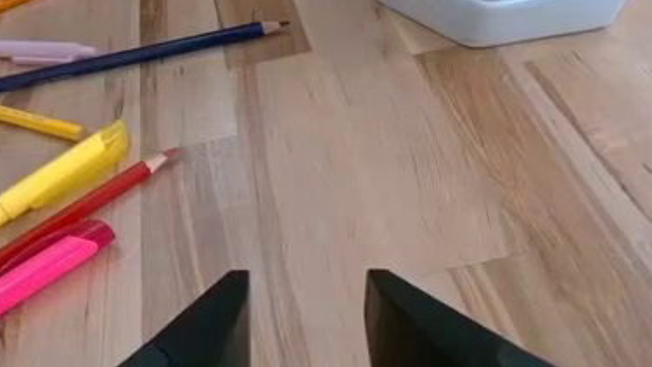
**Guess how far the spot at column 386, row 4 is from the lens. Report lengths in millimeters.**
303 millimeters

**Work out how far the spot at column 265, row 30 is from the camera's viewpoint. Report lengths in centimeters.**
29.3 centimeters

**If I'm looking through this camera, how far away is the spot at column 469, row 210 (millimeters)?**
211 millimeters

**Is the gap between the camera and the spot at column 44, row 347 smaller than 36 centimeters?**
yes

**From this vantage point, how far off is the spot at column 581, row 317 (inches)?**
7.1 inches

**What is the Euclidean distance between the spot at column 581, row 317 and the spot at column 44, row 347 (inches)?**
6.9 inches

